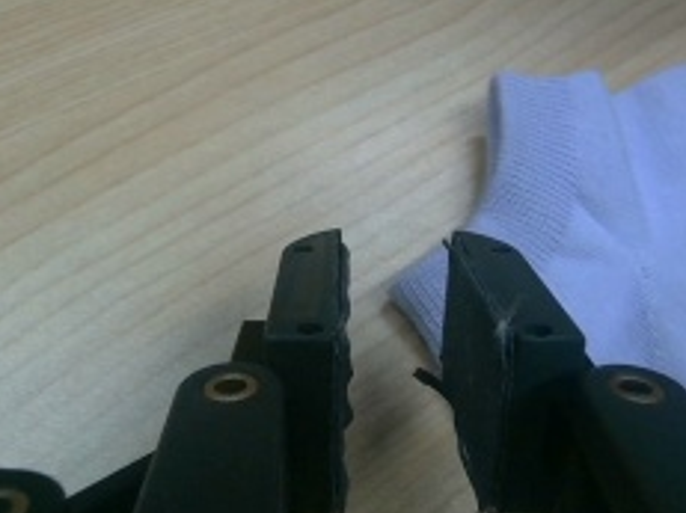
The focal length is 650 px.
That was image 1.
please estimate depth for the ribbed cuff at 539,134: 13.6 cm
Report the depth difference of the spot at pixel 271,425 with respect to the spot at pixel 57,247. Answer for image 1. -6.4 cm
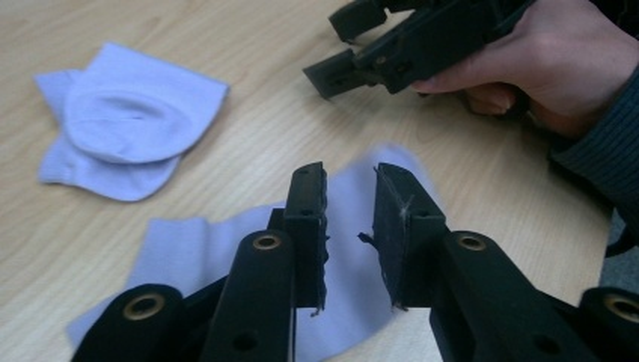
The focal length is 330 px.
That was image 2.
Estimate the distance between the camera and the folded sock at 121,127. 18.6 cm
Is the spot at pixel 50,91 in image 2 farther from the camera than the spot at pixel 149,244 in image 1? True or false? True
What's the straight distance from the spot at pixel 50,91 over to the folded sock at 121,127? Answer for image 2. 4.7 cm
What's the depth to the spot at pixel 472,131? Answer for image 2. 23.2 cm
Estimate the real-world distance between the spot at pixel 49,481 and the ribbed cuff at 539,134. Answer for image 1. 11.3 cm
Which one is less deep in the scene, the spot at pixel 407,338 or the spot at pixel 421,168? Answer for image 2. The spot at pixel 407,338
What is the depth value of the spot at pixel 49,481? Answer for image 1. 6.1 cm
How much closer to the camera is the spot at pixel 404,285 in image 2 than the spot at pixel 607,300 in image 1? 4.9 cm
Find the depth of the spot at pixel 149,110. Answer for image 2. 19.3 cm
